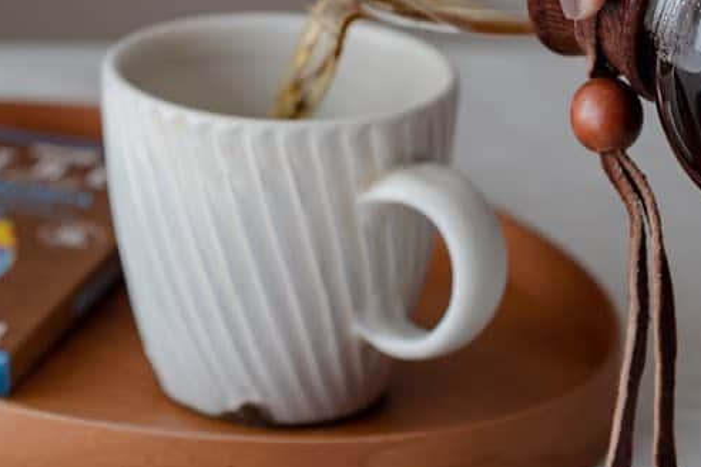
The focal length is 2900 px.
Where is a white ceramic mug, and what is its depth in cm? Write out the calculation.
Position in the image: (289, 214)
Edges: (163, 26), (388, 378)
Size in pixels = sqrt((388 - 163)**2 + (378 - 26)**2) = 418 px
True size ~ 10.6 cm
Depth = focal length * true size / size in pixels = 2900 * 10.6 / 418 = 73.5 cm
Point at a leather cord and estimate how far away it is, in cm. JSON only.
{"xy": [639, 349], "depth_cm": 67.3}
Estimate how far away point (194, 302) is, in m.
0.75
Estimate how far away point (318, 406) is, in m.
0.76
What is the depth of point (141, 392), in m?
0.78
